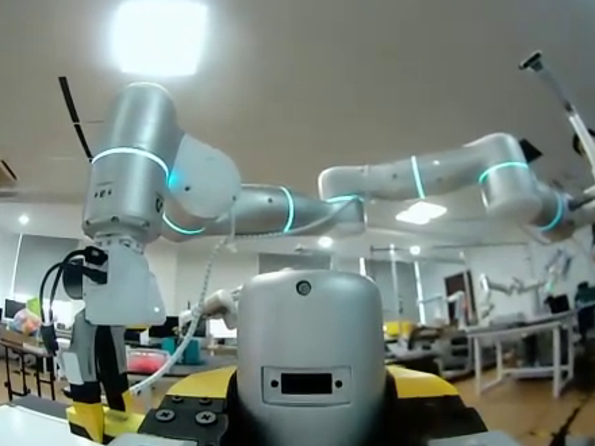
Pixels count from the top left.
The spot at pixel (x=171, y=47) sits 150 cm from the camera.
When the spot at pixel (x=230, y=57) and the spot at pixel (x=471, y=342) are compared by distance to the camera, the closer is the spot at pixel (x=230, y=57).
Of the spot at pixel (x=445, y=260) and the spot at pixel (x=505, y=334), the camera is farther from the spot at pixel (x=445, y=260).
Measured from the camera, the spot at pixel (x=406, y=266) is 495 cm away.
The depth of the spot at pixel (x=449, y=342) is 387 cm.
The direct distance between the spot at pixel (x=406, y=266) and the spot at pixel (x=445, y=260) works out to 78 cm.
